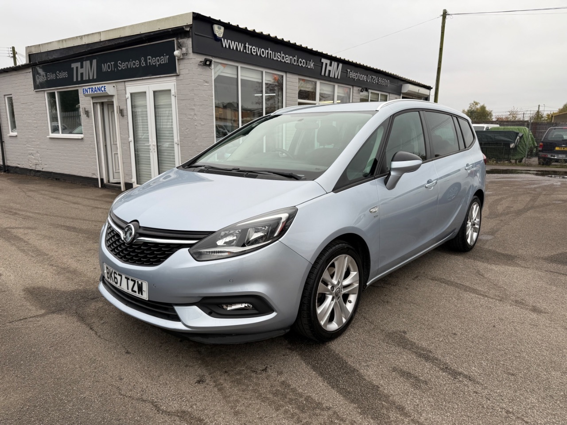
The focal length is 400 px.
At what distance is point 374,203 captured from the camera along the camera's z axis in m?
2.98

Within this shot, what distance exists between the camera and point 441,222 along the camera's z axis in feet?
13.2

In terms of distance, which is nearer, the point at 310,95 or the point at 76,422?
the point at 76,422

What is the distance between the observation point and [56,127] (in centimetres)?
1149

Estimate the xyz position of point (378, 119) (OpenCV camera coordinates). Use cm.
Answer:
(78, -77, 333)

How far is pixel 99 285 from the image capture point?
9.72 feet

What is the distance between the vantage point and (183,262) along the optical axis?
7.57 ft

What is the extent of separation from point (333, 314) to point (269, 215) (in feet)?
3.05

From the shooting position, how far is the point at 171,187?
120 inches

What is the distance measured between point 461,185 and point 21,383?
4182 millimetres

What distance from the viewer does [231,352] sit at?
2.76 metres

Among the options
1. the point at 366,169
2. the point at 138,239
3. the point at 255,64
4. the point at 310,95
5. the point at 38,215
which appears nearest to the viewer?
the point at 138,239

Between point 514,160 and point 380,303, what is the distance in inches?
676

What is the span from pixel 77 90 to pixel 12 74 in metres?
3.58

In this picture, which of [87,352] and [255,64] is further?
[255,64]

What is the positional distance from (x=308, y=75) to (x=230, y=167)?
27.3 ft

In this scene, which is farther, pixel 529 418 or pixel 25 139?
pixel 25 139

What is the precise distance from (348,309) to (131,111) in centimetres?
818

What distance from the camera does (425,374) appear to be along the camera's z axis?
2496 mm

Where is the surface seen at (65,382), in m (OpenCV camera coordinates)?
(-1.31, 1.02, 2.42)

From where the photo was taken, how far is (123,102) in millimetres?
9500

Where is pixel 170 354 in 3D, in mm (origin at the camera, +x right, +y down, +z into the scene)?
(-757, 950, 2707)

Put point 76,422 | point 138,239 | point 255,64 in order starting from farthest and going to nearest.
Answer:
point 255,64, point 138,239, point 76,422
